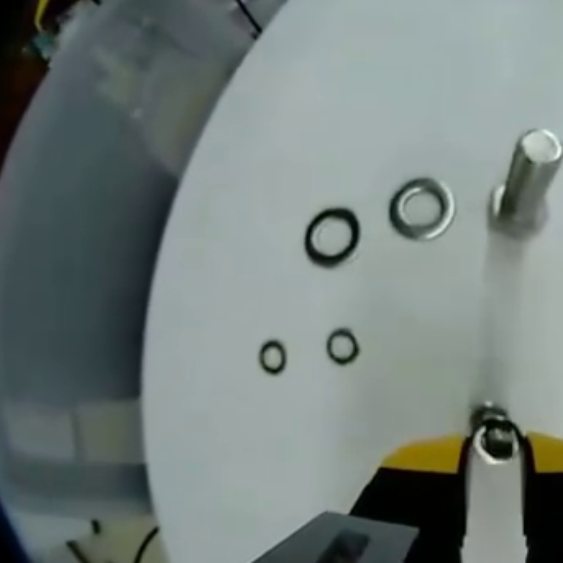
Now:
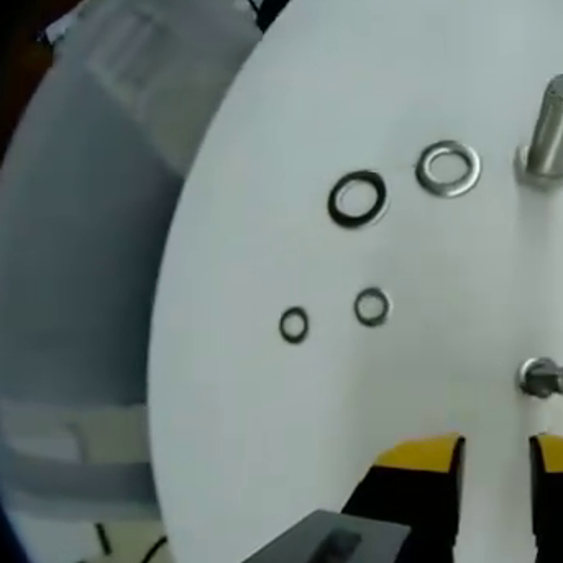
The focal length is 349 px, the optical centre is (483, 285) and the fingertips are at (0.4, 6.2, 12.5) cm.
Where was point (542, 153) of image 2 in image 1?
[514, 202]
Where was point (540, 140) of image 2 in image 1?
[512, 191]
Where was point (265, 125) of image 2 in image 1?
[248, 150]
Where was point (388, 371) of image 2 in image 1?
[358, 406]
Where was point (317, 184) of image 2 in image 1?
[294, 220]
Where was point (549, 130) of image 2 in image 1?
[519, 184]
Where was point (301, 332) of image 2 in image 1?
[280, 364]
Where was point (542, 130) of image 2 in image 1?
[513, 183]
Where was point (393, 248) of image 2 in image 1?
[365, 289]
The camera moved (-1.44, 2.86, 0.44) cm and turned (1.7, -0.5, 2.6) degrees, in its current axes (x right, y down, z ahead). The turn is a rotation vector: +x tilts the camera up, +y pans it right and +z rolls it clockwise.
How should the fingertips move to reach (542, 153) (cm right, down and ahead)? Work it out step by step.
Match in image 1: (514, 202)
Lens distortion: too large to triangulate
Depth ≈ 15.8 cm
Right of the camera ≈ 2.9 cm
Down from the camera ≈ -6.4 cm
Offset = (right, down, depth) − fingertips = (2.9, -6.4, 15.8) − (0.4, 6.2, 12.5) = (2.5, -12.6, 3.3) cm
Between the fingers? no
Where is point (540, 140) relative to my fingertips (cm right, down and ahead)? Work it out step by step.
Match in image 1: (512, 191)
Lens distortion: too large to triangulate
Depth ≈ 15.2 cm
Right of the camera ≈ 2.7 cm
Down from the camera ≈ -6.8 cm
Offset = (right, down, depth) − fingertips = (2.7, -6.8, 15.2) − (0.4, 6.2, 12.5) = (2.3, -13.0, 2.7) cm
Between the fingers? no
